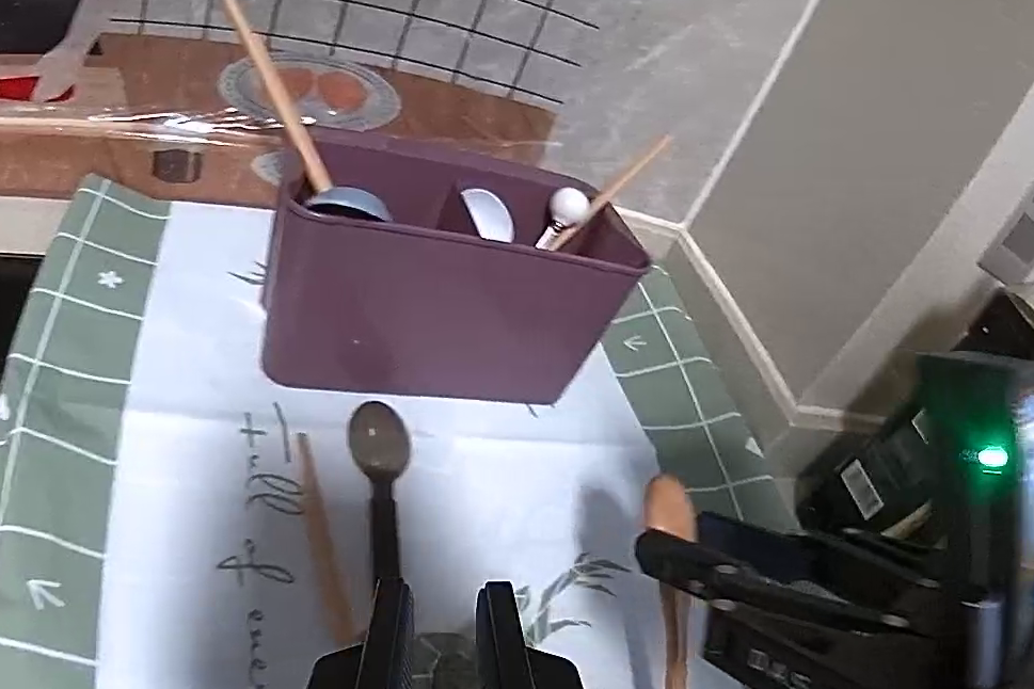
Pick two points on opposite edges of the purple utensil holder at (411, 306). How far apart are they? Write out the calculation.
True size: about 13.5 cm
Opposite edges: (446, 396), (467, 152)
Apparent size = sqrt((467 - 446)^2 + (396 - 152)^2) = 245 px
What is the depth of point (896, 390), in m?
0.386
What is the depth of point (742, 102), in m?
0.415
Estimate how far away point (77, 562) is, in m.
0.228
